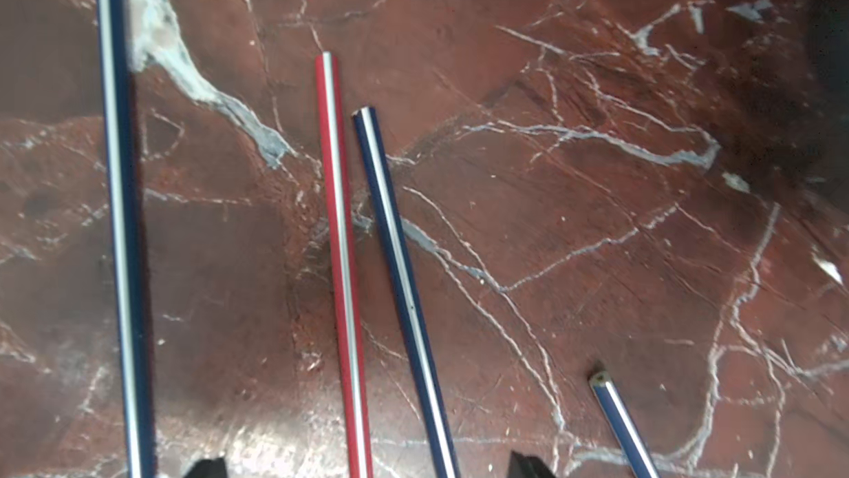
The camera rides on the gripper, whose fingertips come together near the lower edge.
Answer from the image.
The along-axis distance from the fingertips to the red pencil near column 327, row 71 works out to eight centimetres.
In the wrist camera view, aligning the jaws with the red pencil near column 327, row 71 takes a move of one centimetre left and six centimetres up.
